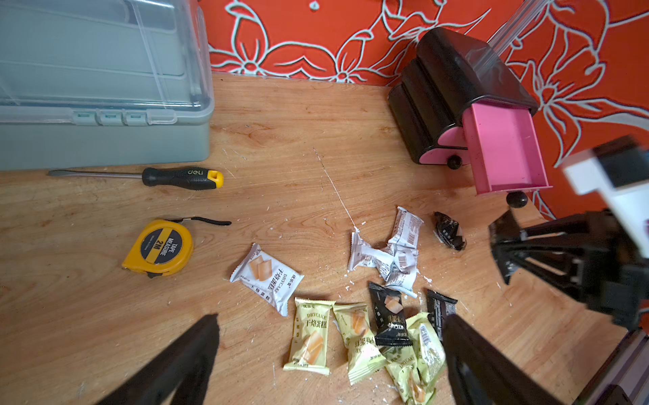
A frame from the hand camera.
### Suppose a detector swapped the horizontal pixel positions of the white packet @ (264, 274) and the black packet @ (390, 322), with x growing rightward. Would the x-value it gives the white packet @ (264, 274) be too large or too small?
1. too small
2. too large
2.

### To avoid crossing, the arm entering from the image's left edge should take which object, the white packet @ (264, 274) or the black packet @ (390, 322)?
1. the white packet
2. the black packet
1.

